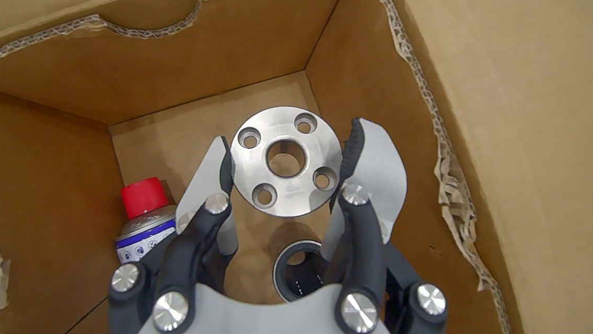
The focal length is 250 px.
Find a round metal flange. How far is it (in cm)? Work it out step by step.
Pixel: (278, 138)
Edges: (286, 106), (286, 216)
Size in the image = 216 - 106 = 110 px
True size ~ 5.8 cm
Depth = focal length * true size / size in the image = 250 * 5.8 / 110 = 13.2 cm
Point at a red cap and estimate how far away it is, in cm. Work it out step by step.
Pixel: (142, 196)
Edges: (137, 181), (149, 211)
Size in the image = sqrt((149 - 137)**2 + (211 - 181)**2) = 32 px
True size ~ 2.6 cm
Depth = focal length * true size / size in the image = 250 * 2.6 / 32 = 20.3 cm
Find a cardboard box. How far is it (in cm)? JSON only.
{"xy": [121, 25], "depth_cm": 12.9}
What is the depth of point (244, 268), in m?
0.253
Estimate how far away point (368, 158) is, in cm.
9.1
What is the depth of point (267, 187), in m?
0.125
